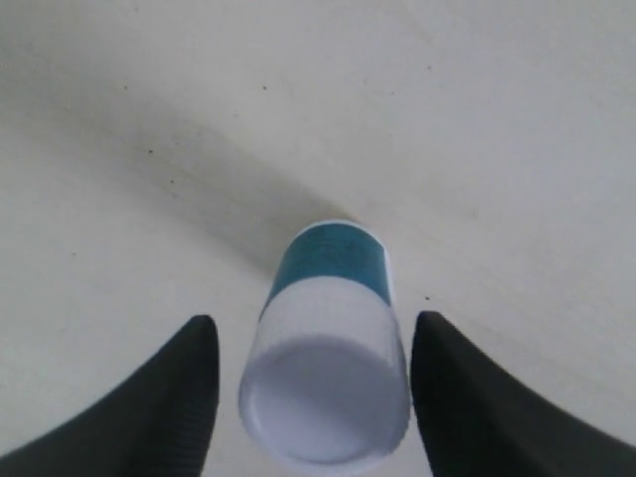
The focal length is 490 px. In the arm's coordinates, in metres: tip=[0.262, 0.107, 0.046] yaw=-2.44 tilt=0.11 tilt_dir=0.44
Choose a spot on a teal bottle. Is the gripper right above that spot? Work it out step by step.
Teal bottle: at (331, 298)
Spot straight below the gripper: (314, 348)
Offset right in the image ≈ 0.004 m
Offset up in the image ≈ 0.016 m
Image right, in the arm's axes = (cos(yaw), sin(yaw)) = (cos(-2.44), sin(-2.44)) = (-0.764, -0.645)
Image up, in the arm's axes = (-sin(yaw), cos(yaw)) = (0.645, -0.764)
Move = offset right × image right + offset up × image up = 0.004 × (-0.764, -0.645) + 0.016 × (0.645, -0.764) = (0.007, -0.015) m
Target = tip + move = (0.262, 0.107) + (0.007, -0.015) = (0.269, 0.092) m
Length of the move = √(0.007² + (-0.015)²) = 0.017 m
Lined up (within 0.02 m)? 0.017 < 0.02, so yes
